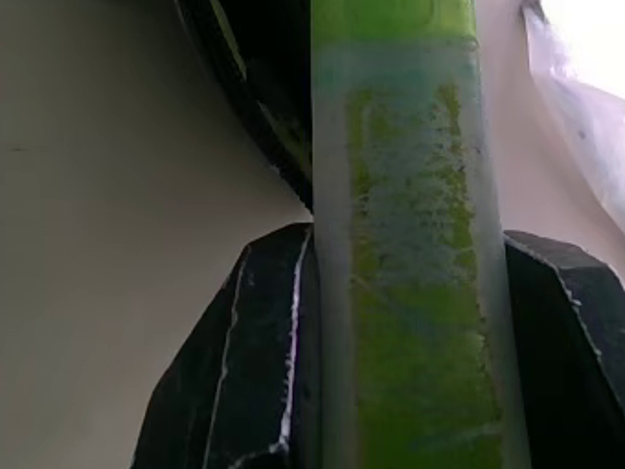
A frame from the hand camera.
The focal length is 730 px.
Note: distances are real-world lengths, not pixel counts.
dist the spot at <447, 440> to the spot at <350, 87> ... 2 inches
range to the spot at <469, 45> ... 4 inches
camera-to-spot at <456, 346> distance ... 3 inches
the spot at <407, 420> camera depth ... 3 inches
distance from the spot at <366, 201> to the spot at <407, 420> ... 1 inch
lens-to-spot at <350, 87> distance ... 4 inches
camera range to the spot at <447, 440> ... 3 inches
